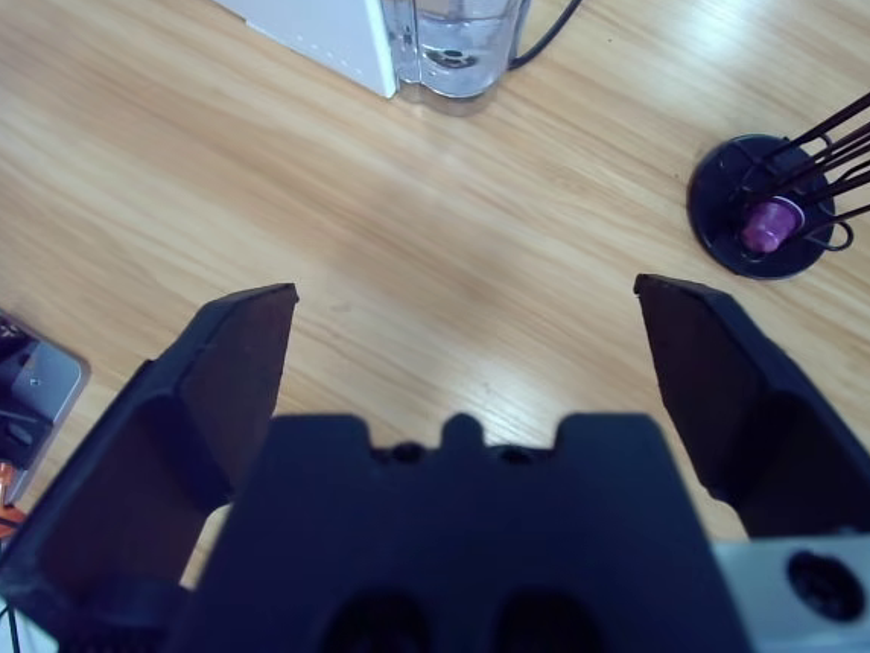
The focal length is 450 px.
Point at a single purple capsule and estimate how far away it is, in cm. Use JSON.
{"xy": [767, 219], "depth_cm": 29.7}
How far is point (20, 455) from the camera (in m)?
0.29
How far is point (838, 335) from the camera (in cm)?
33.4
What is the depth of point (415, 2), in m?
0.24
